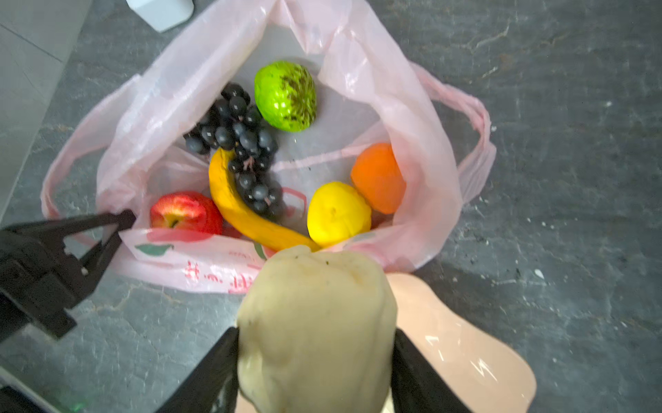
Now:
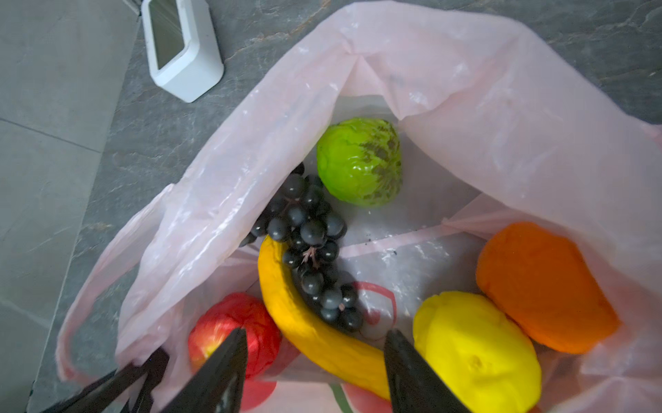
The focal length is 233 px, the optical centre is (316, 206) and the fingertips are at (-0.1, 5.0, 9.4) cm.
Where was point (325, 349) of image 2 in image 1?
[252, 224]
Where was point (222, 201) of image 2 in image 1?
[184, 86]
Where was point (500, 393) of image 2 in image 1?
[341, 224]
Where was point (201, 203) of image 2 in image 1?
[168, 84]
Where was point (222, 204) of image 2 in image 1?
[184, 88]
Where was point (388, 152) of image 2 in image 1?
[299, 86]
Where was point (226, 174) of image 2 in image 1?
[188, 64]
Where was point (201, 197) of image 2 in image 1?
[168, 79]
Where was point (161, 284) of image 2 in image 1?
[133, 146]
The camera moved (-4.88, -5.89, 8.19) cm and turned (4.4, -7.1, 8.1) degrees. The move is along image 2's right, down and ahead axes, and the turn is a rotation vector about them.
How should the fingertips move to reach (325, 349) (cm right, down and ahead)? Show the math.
In image 1: (252, 224)
Lens distortion: small
With the camera's turn undone = (252, 224) rotated by (-4.4, 7.1, -8.1) degrees = (286, 248)
Disparity in y = 248 − 349 = -101 px
Pixels from centre = 248 − 206 = 42 px
Depth = (focal length × move down − pixels from centre × move ahead) / disparity = (233 × (-5.89) − 42 × 8.19) / (-101) = (-1372.37 − 343.98) / (-101) = -1716.35 / (-101) = 17.0 cm
Right of the camera ≈ 0.7 cm
Down from the camera ≈ 9.9 cm
From the fingertips = (right, down, depth) − fingertips = (0.7, 9.9, 17.0) − (-0.1, 5.0, 9.4) = (0.8, 4.9, 7.6) cm
Between the fingers? no
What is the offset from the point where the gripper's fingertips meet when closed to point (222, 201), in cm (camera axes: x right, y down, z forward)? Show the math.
In image 1: (184, 86)
Lens distortion: small, but non-square pixels can throw off triangulation
Depth ≈ 13.6 cm
Right of the camera = (x − centre x) × depth / focal length = (222 − 316) × 13.6 / 233 = -5.5 cm
Down from the camera = (y − centre y) × depth / focal length = (201 − 206) × 13.6 / 233 = -0.3 cm
From the fingertips = (right, down, depth) − fingertips = (-5.5, -0.3, 13.6) − (-0.1, 5.0, 9.4) = (-5.4, -5.3, 4.2) cm
Between the fingers? no
